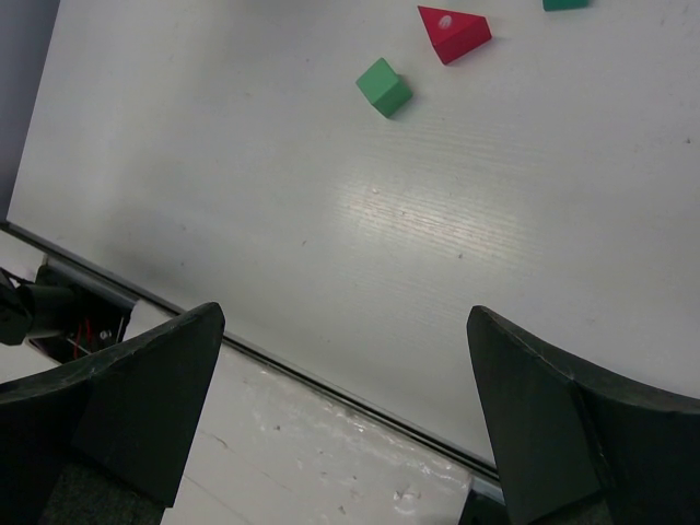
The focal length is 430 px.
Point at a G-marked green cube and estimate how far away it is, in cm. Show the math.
Pixel: (380, 84)
Edges: (368, 70), (400, 106)
Apparent size = sqrt((400 - 368)^2 + (106 - 70)^2) = 48 px
Actual size ≈ 3.9 cm
Depth = focal length * actual size / apparent size = 430 * 3.9 / 48 = 34.9 cm
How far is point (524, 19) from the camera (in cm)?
32.2
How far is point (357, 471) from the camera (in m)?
0.350
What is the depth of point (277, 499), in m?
0.383
